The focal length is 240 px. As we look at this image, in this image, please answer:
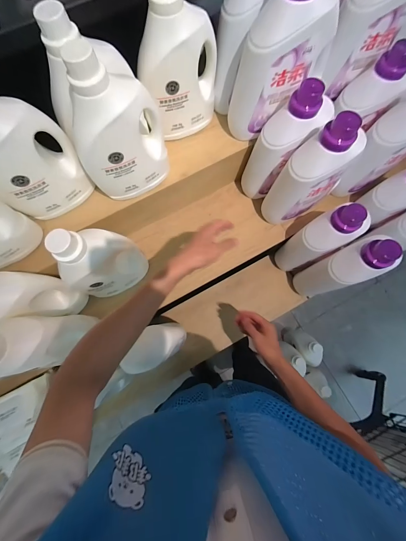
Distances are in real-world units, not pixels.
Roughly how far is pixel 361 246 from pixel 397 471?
765 mm

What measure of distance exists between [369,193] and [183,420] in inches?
29.90

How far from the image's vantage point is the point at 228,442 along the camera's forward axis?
308 millimetres

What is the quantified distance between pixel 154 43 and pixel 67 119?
231mm

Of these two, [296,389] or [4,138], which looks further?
[296,389]

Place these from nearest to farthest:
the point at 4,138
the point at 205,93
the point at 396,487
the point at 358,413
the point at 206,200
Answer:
the point at 396,487 < the point at 4,138 < the point at 205,93 < the point at 206,200 < the point at 358,413

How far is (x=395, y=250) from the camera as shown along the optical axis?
1.770ft

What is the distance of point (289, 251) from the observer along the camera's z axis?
77.4 centimetres

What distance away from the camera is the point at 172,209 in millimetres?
757

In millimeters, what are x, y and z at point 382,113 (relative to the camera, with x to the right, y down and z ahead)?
(445, -394, 592)

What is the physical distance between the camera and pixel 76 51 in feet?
1.050

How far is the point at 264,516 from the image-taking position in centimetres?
21.9

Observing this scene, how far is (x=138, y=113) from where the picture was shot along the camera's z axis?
41.7cm

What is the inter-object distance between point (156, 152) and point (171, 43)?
20.1cm

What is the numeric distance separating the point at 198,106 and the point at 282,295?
24.87 inches

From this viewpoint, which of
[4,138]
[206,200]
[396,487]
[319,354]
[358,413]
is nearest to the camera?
[396,487]

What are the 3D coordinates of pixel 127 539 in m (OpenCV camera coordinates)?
(-0.065, 0.225, 0.209)

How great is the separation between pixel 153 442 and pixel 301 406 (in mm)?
319

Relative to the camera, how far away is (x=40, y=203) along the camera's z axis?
1.726 ft

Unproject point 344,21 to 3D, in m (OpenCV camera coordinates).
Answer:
(0.310, -0.550, 0.510)

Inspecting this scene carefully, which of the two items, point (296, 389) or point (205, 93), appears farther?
point (205, 93)

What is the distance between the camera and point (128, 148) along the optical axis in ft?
1.517

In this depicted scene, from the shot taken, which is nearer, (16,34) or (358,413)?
(16,34)
